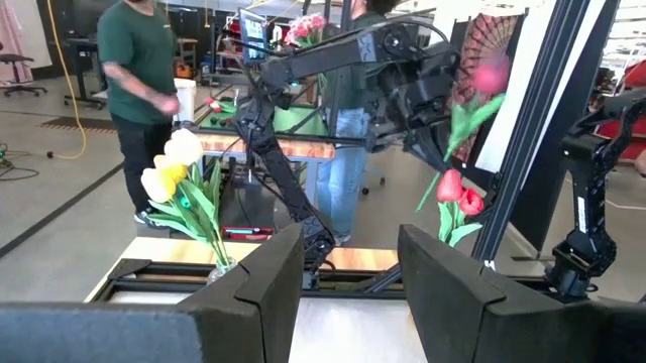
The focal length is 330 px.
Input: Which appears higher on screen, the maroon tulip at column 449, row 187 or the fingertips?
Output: the maroon tulip at column 449, row 187
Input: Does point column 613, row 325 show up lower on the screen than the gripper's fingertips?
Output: yes
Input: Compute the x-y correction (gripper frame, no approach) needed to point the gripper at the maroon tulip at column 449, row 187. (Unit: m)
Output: 0.174 metres right; 0.115 metres down
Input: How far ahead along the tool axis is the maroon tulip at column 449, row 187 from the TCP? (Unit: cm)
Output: roughly 36.1 centimetres
